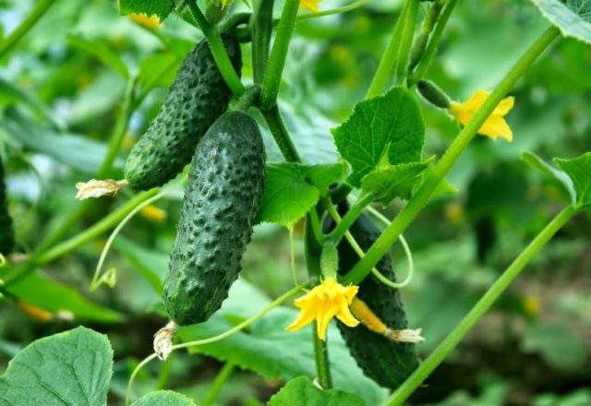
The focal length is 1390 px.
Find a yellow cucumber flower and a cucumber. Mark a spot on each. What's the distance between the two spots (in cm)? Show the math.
Yellow cucumber flower: pixel (325, 306), depth ~ 66.3 cm
Cucumber: pixel (215, 218), depth ~ 64.7 cm
Gap in the image plane ~ 6.7 cm
Depth gap = 66.3 - 64.7 = 1.6 cm
Straight-line distance = sqrt(gap in the image plane**2 + depth gap**2) = sqrt(6.7**2 + 1.6**2) = 6.9 cm
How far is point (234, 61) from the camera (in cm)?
70.4
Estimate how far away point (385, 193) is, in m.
0.681
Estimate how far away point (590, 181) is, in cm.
74.3
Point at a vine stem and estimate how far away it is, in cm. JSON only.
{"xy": [447, 160], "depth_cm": 68.8}
